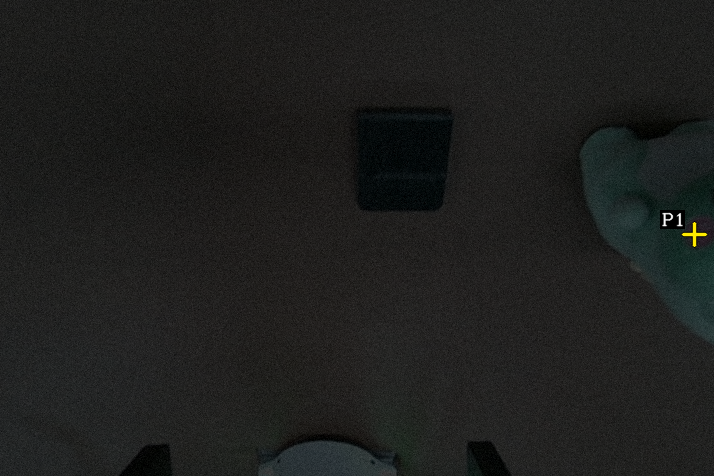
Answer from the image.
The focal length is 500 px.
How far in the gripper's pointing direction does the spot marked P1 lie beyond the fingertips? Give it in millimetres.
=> Counting only the direction the gripper points, the spot marked P1 is ahead of the jaw tips by 118 millimeters.
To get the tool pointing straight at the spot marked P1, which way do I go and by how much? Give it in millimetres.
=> To aim the arm at the spot marked P1, jog it 202 millimeters right and 66 millimeters up.
